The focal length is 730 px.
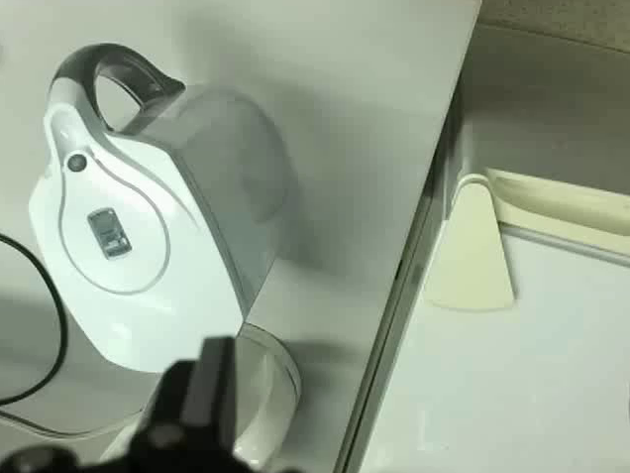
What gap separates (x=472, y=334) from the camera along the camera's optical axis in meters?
0.64

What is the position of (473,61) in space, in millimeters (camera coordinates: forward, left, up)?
(1045, -223, 244)

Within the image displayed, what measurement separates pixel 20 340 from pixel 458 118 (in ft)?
2.02

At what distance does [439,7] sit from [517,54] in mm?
561

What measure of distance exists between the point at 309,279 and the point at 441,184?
17.9cm

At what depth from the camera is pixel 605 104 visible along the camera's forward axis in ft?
3.00

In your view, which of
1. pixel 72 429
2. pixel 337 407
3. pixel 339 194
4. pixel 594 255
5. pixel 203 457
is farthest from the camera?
pixel 72 429

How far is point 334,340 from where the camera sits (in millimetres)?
832

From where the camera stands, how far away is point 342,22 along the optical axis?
68.2 centimetres

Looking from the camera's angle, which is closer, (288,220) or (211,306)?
(211,306)

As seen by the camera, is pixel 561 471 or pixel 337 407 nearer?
pixel 561 471

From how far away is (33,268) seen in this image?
88.2 centimetres

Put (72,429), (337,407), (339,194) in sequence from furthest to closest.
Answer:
(72,429) → (337,407) → (339,194)

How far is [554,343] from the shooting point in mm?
629

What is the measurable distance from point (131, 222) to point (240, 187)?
10.3 centimetres

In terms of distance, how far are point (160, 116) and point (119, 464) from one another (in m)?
0.49

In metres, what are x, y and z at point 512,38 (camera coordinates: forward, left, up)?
(1.332, -0.351, 0.352)

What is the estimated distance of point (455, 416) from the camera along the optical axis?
67.7cm

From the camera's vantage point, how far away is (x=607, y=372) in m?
0.63

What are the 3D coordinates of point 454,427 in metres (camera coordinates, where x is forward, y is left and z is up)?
(0.682, -0.132, -0.182)

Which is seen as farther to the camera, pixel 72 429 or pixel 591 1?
pixel 591 1

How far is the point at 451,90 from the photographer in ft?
2.28

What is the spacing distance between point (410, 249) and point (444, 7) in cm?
25.2
